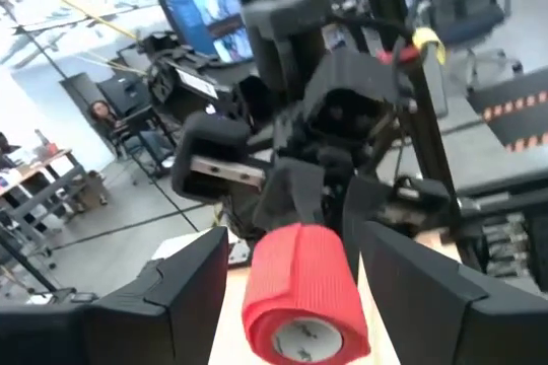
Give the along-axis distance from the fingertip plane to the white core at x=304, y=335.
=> around 1.2 cm
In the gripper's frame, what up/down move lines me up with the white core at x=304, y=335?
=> 5.1 cm down
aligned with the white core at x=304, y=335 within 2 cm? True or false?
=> false
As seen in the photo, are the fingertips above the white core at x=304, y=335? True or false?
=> true
